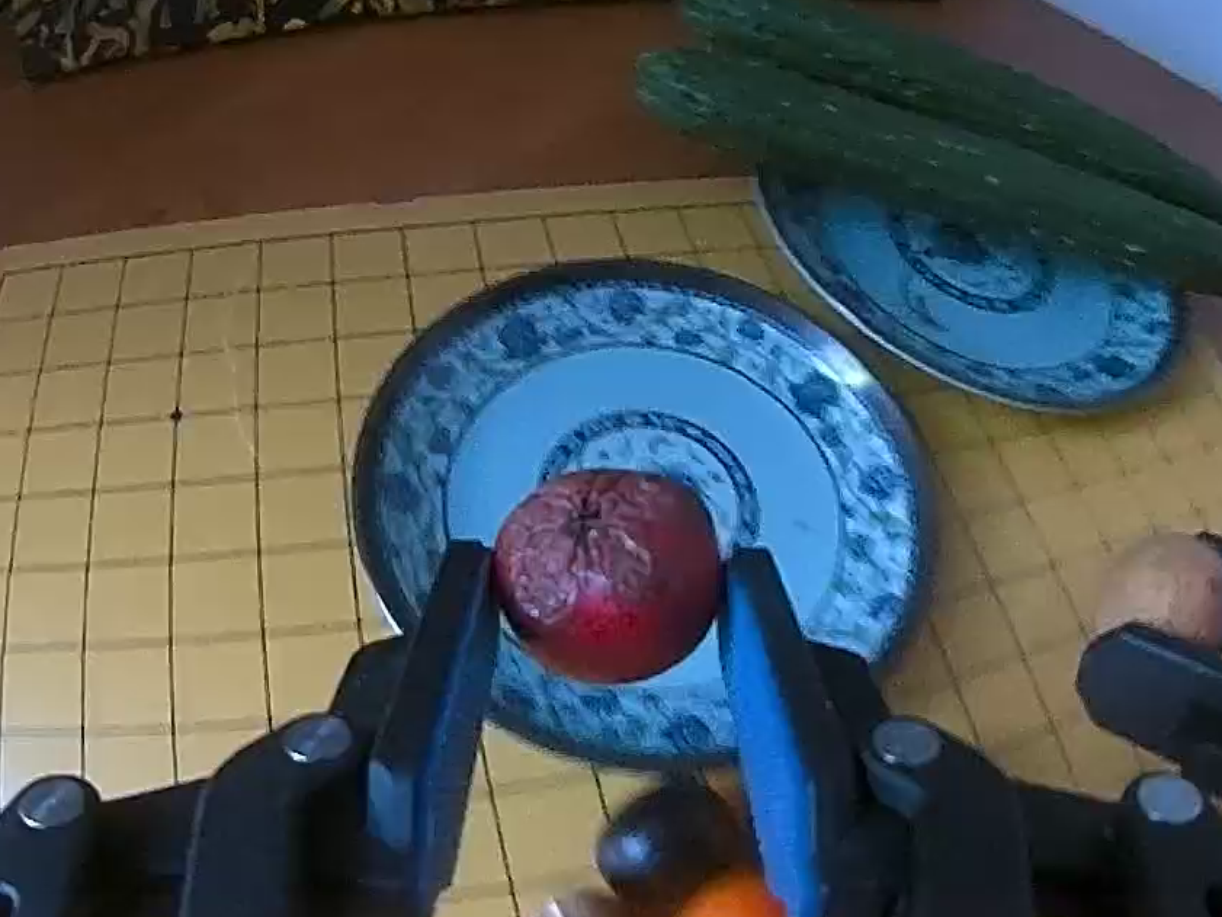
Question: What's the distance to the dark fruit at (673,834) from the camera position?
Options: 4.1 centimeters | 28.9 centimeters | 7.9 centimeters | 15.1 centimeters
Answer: 15.1 centimeters

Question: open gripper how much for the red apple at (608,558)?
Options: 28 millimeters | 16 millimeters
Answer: 28 millimeters

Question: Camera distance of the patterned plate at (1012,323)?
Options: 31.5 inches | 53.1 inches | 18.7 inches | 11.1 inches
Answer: 11.1 inches

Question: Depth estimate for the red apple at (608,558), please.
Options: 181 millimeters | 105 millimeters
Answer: 105 millimeters

